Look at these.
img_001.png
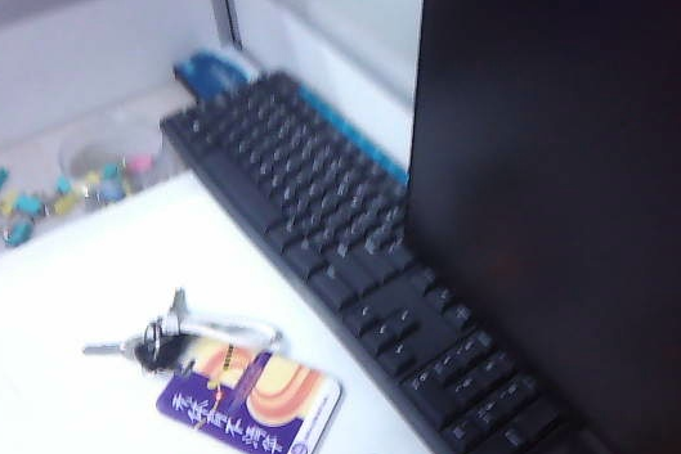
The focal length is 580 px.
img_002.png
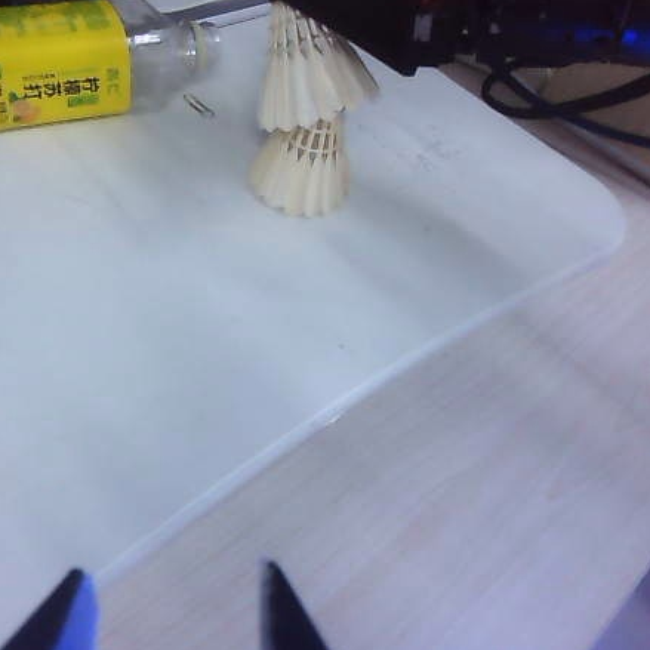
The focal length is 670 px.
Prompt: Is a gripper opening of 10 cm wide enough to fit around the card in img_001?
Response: Yes.

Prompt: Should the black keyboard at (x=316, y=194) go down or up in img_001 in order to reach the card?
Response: down

